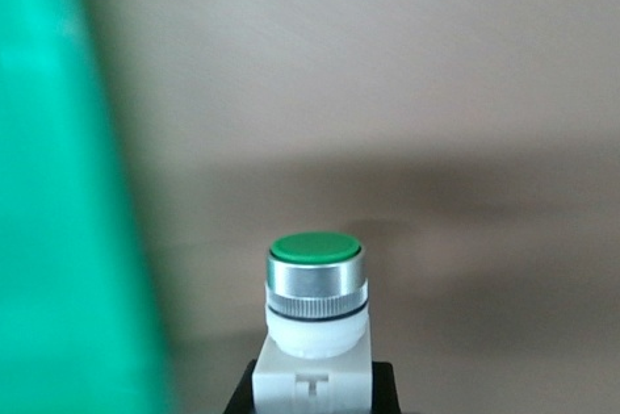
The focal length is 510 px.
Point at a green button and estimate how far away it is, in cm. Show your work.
Position in the image: (310, 249)
Edges: (271, 248), (360, 248)
Span in pixels = 360 - 271 = 89 px
Actual span ~ 2.4 cm
Depth = focal length * actual span / span in pixels = 510 * 2.4 / 89 = 13.8 cm
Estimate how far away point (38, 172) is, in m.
0.180
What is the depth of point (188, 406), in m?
0.205
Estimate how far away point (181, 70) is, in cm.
17.5
